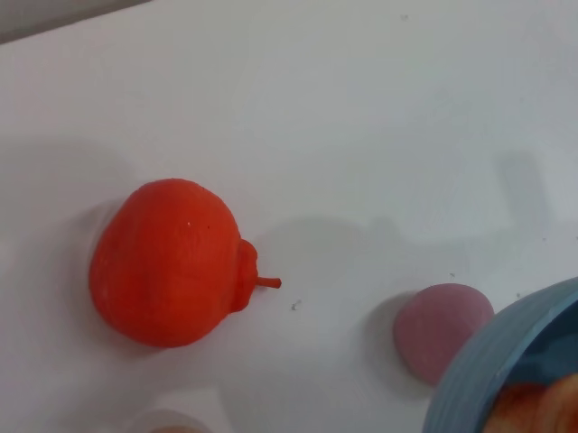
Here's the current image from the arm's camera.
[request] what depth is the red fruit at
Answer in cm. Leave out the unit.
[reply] 24.8
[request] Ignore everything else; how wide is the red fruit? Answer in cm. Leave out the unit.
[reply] 7.9
